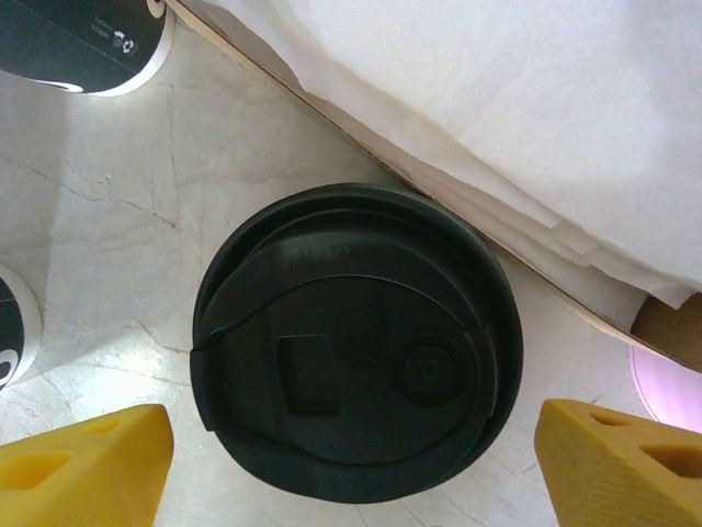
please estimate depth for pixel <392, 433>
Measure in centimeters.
10.4cm.
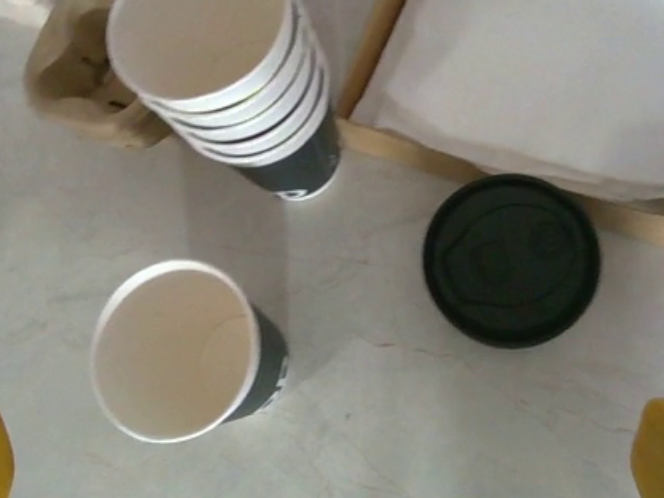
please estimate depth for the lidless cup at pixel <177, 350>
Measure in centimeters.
38.8cm.
